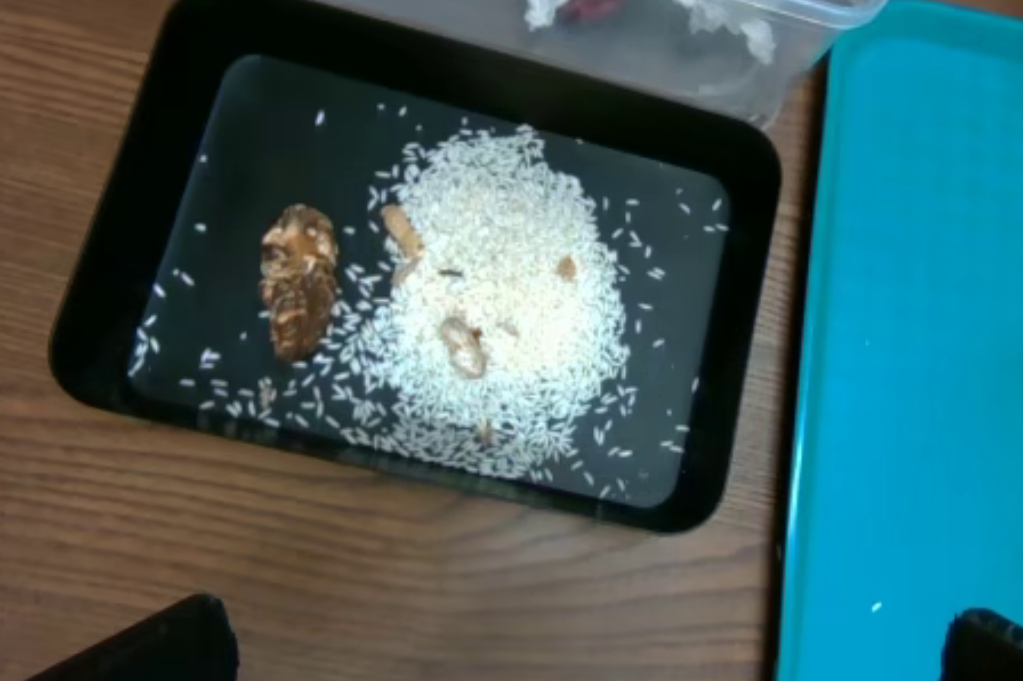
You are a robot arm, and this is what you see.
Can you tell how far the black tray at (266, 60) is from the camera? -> Around 34.3 centimetres.
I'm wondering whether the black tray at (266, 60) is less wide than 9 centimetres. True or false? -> false
